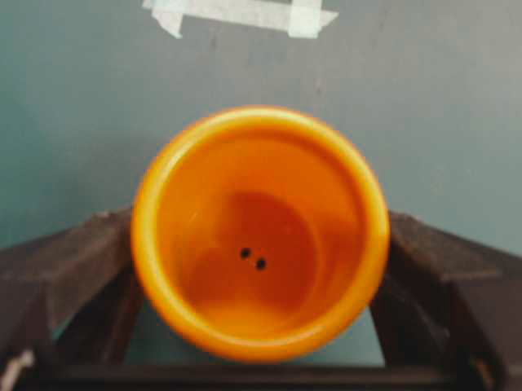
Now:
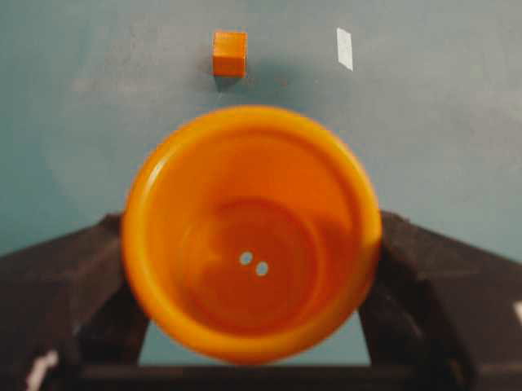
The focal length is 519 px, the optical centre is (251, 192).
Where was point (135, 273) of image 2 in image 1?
moved
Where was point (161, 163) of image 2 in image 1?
moved
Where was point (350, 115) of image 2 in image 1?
out of view
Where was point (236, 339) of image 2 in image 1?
moved
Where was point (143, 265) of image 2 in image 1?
moved
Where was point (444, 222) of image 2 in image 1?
out of view
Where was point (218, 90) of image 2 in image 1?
out of view
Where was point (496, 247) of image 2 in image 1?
out of view
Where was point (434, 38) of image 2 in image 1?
out of view
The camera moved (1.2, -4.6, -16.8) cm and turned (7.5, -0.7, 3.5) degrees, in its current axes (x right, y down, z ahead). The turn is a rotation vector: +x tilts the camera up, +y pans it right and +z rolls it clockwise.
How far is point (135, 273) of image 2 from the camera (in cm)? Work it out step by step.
Match in image 1: it moved, so can't triangulate
Estimated depth ≈ 11.2 cm
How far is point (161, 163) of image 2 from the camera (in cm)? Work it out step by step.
Match in image 1: it moved, so can't triangulate
Estimated depth ≈ 12.2 cm
